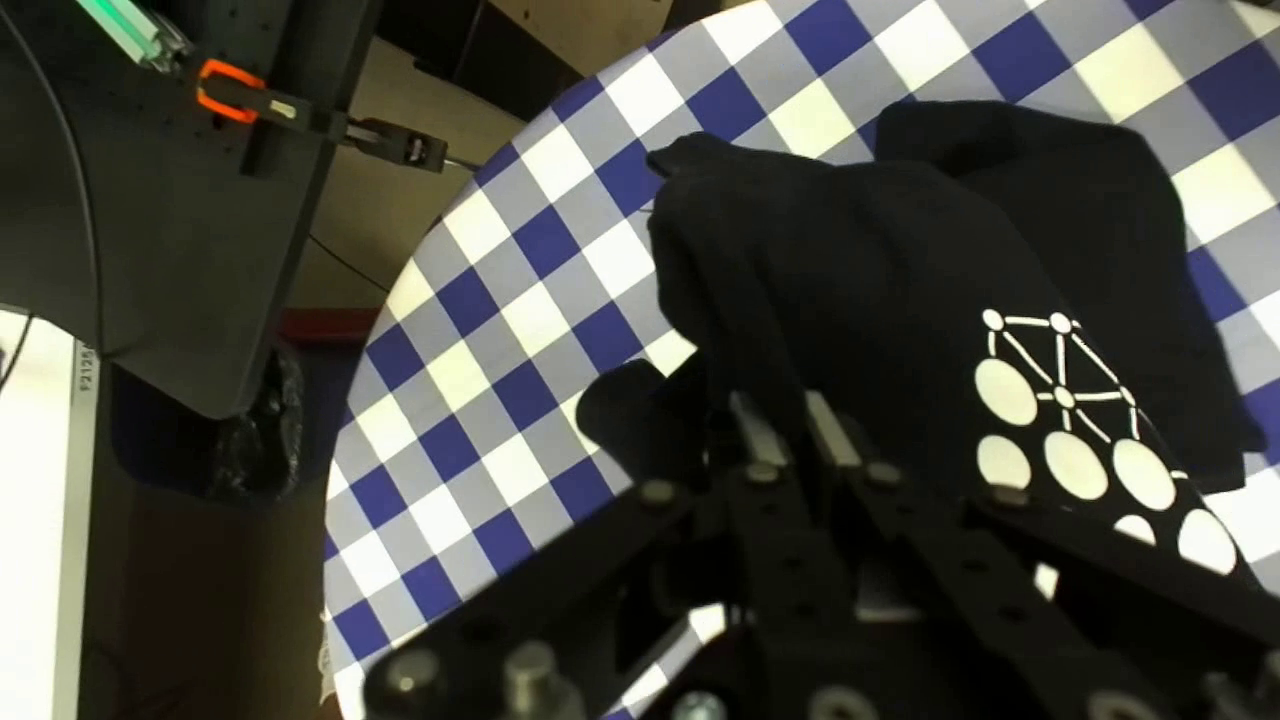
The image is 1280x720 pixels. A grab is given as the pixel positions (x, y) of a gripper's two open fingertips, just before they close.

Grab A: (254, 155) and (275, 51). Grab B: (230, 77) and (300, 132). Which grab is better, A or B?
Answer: A

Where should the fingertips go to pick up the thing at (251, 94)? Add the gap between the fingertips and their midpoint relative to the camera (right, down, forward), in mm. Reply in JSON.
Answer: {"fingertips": [[261, 129], [274, 68]], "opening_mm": 36, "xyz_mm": [-217, -153, 429]}

